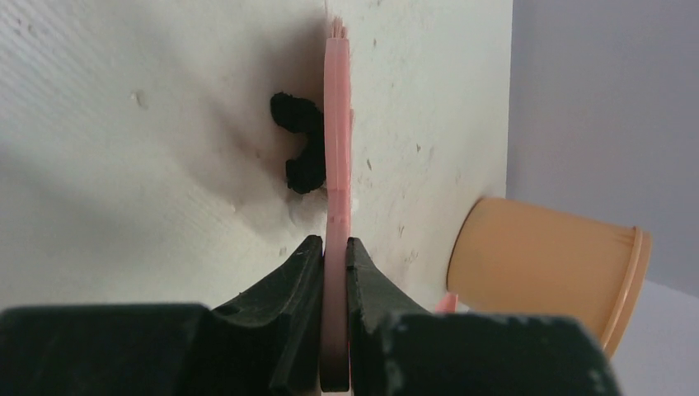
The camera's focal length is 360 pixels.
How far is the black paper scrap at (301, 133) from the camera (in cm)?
23.9
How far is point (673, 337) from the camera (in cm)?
76.5
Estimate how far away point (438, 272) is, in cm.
58.7
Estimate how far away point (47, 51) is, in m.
0.12
